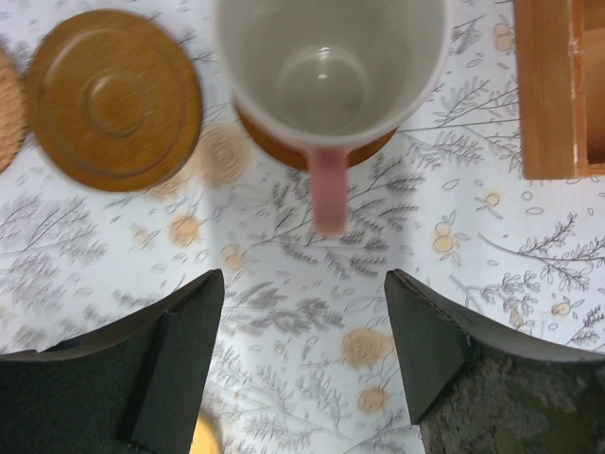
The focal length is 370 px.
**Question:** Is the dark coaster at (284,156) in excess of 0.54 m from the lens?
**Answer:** no

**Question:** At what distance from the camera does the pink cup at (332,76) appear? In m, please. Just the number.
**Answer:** 0.220

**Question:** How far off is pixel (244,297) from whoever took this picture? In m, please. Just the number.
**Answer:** 0.248

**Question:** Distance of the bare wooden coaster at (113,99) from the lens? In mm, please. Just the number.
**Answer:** 229

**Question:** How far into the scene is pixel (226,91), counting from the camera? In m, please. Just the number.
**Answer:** 0.233

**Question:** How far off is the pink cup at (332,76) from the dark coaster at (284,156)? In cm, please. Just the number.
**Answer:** 5.6

